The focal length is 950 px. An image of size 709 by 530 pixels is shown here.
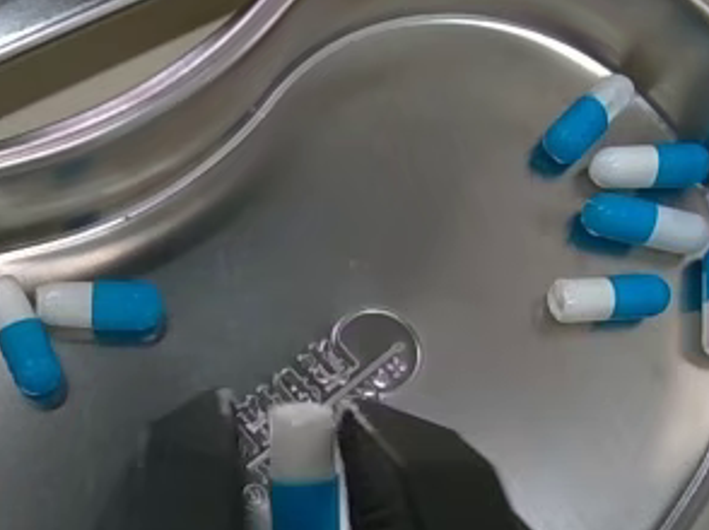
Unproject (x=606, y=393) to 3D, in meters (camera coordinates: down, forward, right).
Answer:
(0.022, 0.162, 0.041)

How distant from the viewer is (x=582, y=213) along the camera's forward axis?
171 millimetres

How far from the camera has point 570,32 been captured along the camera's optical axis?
0.181m

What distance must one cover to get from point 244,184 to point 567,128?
57 millimetres

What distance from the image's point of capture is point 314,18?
16.2 cm

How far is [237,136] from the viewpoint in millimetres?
164

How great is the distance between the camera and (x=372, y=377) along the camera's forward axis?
15.5 centimetres

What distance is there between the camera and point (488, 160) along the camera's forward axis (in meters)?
0.174

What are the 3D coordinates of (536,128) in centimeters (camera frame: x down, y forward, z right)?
(-2.4, 17.8, 3.2)

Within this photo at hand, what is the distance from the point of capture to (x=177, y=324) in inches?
5.95

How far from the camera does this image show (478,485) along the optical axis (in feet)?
0.265

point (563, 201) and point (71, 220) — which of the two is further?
point (563, 201)

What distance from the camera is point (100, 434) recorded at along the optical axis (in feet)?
0.466

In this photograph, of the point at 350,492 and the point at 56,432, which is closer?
the point at 350,492

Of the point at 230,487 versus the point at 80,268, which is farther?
the point at 80,268

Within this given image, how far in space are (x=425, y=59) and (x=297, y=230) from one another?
0.041 metres

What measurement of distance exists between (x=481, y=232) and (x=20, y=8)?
0.276 feet

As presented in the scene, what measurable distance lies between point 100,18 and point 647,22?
9.3cm

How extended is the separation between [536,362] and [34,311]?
0.083 metres

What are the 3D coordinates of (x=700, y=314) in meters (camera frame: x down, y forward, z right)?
(0.009, 0.170, 0.058)

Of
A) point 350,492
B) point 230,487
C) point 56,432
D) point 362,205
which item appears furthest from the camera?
point 362,205

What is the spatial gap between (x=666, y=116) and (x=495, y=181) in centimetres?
3.3

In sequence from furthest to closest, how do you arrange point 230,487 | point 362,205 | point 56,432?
point 362,205 > point 56,432 > point 230,487
